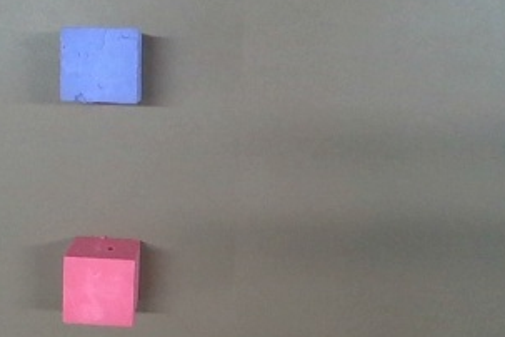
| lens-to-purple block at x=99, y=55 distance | 513 millimeters |
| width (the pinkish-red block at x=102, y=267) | 61 millimeters |
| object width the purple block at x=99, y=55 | 63 millimeters |
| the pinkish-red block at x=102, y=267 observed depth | 538 millimeters |
